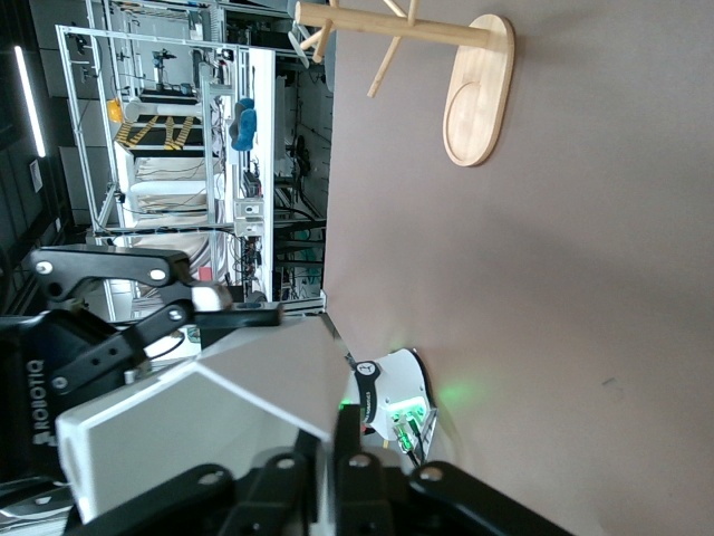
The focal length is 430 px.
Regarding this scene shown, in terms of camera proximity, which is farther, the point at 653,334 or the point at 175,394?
the point at 653,334

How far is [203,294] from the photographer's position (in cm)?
21.9

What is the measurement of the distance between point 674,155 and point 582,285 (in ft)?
0.57

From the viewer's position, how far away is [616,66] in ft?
1.51

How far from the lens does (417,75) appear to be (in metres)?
0.84

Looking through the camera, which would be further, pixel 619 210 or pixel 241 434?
pixel 619 210

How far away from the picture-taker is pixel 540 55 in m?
0.55

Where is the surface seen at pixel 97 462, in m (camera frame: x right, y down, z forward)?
(-0.089, 0.065, 0.145)

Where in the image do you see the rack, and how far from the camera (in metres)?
(480, 89), 0.649 metres

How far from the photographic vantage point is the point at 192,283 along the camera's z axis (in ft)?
0.74

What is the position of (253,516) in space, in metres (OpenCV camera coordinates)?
(-0.022, 0.051, 0.089)

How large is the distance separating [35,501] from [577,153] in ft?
1.91

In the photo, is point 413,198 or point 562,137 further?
point 413,198

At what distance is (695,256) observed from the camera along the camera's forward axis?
40.2cm

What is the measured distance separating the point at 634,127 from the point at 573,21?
0.16 m

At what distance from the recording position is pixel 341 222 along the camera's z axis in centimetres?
131.5

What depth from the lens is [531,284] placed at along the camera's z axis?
604mm

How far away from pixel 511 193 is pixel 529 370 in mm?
256
